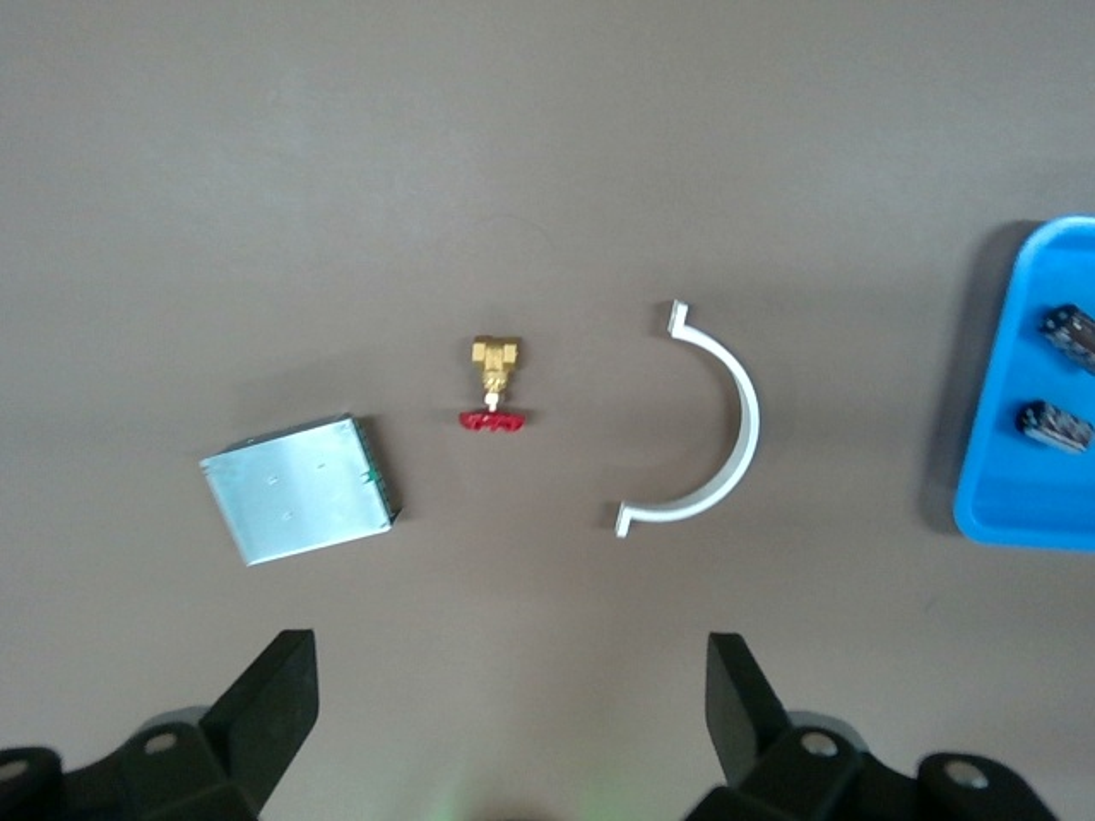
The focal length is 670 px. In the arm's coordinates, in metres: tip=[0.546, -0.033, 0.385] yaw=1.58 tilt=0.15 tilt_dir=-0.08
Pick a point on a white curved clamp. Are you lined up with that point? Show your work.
White curved clamp: pixel (705, 496)
Spot straight below the gripper: (546, 380)
Offset right in the image ≈ 0.130 m
Offset up in the image ≈ -0.097 m
Image right, in the arm's axes = (cos(yaw), sin(yaw)) = (cos(1.58), sin(1.58)) = (-0.009, 1.000)
Image up, in the arm's axes = (-sin(yaw), cos(yaw)) = (-1.000, -0.009)
Move = offset right · image right + offset up · image up = 0.130 · (-0.009, 1.000) + (-0.097) · (-1.000, -0.009) = (0.096, 0.131) m
Goal = tip + move = (0.546, -0.033) + (0.096, 0.131) = (0.642, 0.098) m
Distance to move = √(0.096² + 0.131²) = 0.162 m
Lined up (within 0.02 m)? 0.162 ≥ 0.02, so no
